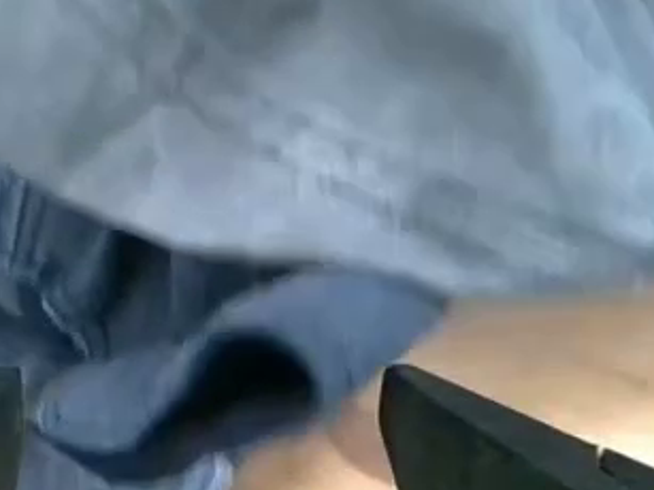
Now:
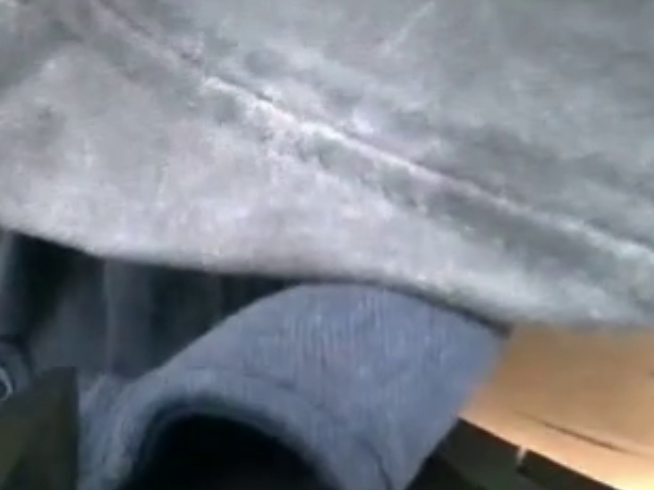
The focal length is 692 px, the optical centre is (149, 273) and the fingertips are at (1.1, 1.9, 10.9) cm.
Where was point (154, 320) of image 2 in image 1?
[206, 301]
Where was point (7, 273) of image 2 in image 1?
[101, 261]
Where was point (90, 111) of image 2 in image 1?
[179, 148]
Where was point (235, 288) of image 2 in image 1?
[267, 278]
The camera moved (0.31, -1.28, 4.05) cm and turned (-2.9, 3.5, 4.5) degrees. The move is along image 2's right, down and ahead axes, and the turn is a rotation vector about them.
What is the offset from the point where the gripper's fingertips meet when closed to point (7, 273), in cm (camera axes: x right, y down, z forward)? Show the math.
In image 1: (101, 261)
Lens distortion: small
Corrected for the turn = (101, 261) rotated by (2.9, -3.5, -4.5) degrees = (56, 231)
Disparity in x = 56 - 7 = 49 px
Pixels from centre = 56 - 149 = -93 px
Depth = (focal length × move right - pixels from centre × move ahead) / disparity = (692 × 0.31 - (-93) × 4.05) / 49 = (214.52 - (-376.65)) / 49 = 591.17 / 49 = 12.1 cm
Right of the camera = (x - centre x) × depth / focal length = (7 - 149) × 12.1 / 692 = -2.5 cm
Down from the camera = (y - centre y) × depth / focal length = (273 - 273) × 12.1 / 692 = 0.0 cm
From the fingertips = (right, down, depth) - fingertips = (-2.5, 0.0, 12.1) - (1.1, 1.9, 10.9) = (-3.6, -1.9, 1.2) cm
Would closing now pinch that exact spot? no
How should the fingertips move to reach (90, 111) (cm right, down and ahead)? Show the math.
In image 1: (179, 148)
Lens distortion: small
Corrected for the turn = (179, 148) rotated by (2.9, -3.5, -4.5) degrees = (125, 111)
Disparity in x = 125 - 90 = 35 px
Pixels from centre = 125 - 149 = -24 px
Depth = (focal length × move right - pixels from centre × move ahead) / disparity = (692 × 0.31 - (-24) × 4.05) / 35 = (214.52 - (-97.2)) / 35 = 311.72 / 35 = 8.9 cm
Right of the camera = (x - centre x) × depth / focal length = (90 - 149) × 8.9 / 692 = -0.8 cm
Down from the camera = (y - centre y) × depth / focal length = (111 - 273) × 8.9 / 692 = -2.1 cm
From the fingertips = (right, down, depth) - fingertips = (-0.8, -2.1, 8.9) - (1.1, 1.9, 10.9) = (-1.9, -4.0, -2.0) cm
Would closing now pinch that exact spot? no
